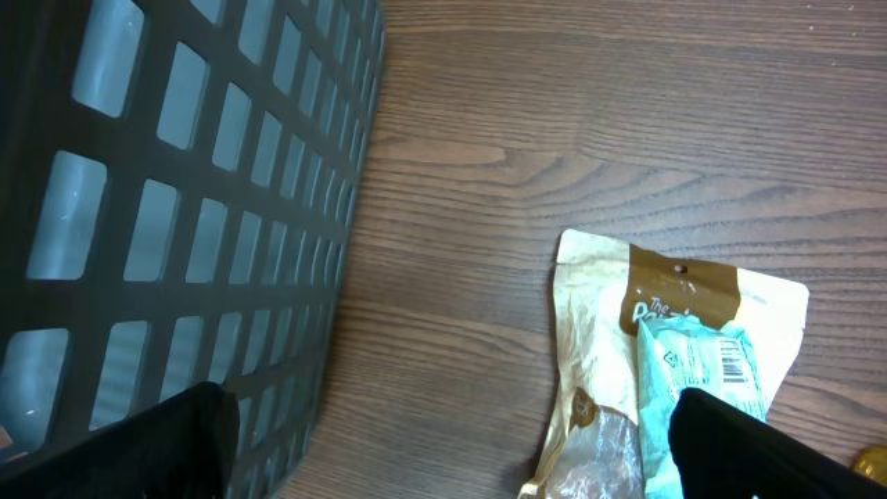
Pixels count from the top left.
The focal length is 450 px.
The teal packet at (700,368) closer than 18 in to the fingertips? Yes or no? Yes.
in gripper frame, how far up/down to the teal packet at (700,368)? Down 3.6 in.
